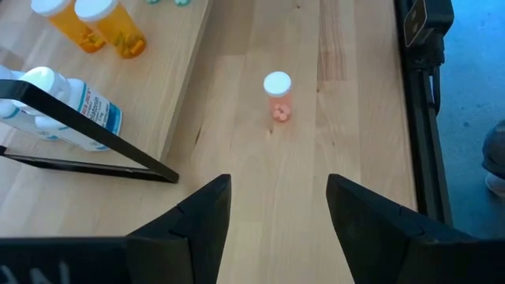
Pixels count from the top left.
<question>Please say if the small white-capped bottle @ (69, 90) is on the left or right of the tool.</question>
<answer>Hmm, left.</answer>
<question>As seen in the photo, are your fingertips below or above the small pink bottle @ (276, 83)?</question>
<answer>The fingertips appear below the small pink bottle @ (276, 83) in the photo.</answer>
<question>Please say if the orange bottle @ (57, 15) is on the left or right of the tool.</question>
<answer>Hmm, left.</answer>
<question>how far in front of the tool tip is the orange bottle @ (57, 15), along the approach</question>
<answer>Looks like 21.4 cm.</answer>
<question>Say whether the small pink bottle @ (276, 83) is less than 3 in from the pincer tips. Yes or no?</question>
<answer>No</answer>
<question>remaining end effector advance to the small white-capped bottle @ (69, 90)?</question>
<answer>Roughly 12.1 cm ahead of the tips.</answer>
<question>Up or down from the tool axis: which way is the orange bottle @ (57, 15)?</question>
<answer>Go up.</answer>
